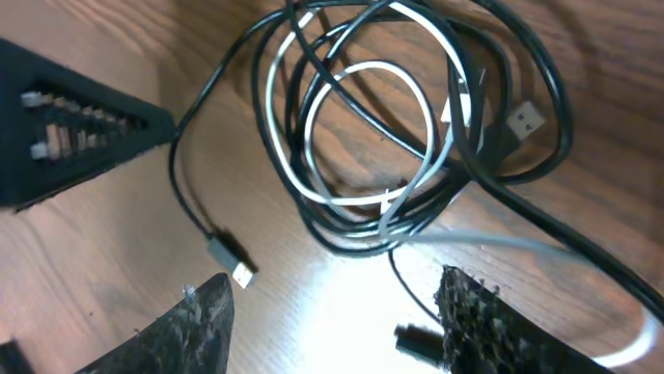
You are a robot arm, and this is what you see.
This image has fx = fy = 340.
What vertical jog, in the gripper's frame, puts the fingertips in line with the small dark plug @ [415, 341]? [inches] The gripper should go 2.9 inches down.
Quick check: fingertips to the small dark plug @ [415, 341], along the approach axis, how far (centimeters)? I'd say 5.2 centimeters.
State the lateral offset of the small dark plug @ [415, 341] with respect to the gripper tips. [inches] Should be 1.7 inches to the right.
